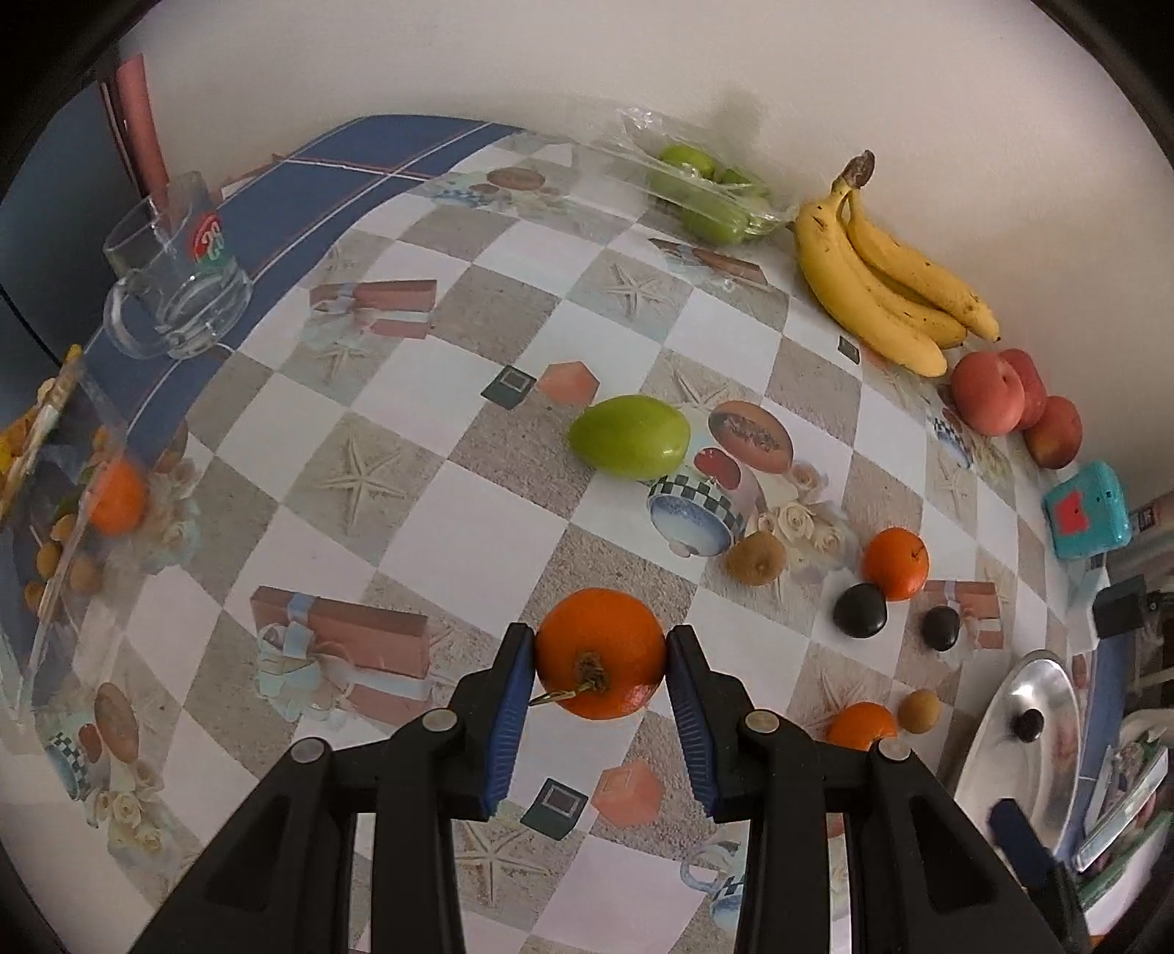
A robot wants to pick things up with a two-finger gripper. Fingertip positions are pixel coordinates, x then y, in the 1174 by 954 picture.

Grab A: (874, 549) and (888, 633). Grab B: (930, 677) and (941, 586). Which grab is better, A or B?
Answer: B

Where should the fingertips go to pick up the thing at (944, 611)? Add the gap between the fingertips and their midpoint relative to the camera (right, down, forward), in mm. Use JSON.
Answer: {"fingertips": [[930, 591], [938, 669]], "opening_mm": 49, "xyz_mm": [207, 68, 211]}

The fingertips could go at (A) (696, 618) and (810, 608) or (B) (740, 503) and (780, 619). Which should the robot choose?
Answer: B

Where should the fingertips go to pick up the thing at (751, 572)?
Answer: [[729, 522], [772, 605]]

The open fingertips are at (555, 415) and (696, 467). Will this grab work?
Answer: Yes

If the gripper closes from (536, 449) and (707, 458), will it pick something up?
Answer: Yes

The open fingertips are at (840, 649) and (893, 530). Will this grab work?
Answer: Yes

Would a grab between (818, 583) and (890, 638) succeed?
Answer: Yes

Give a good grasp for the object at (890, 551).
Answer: [[840, 554], [906, 622]]

